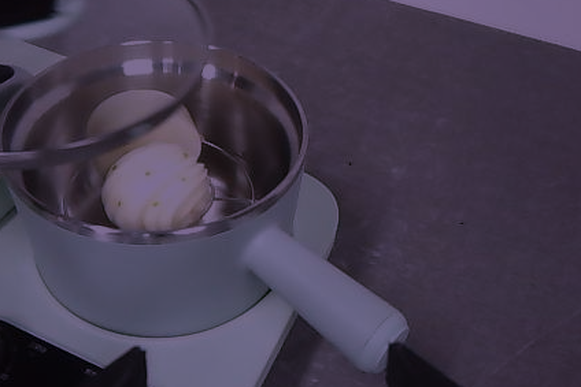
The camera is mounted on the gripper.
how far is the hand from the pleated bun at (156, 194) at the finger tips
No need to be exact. 20 cm
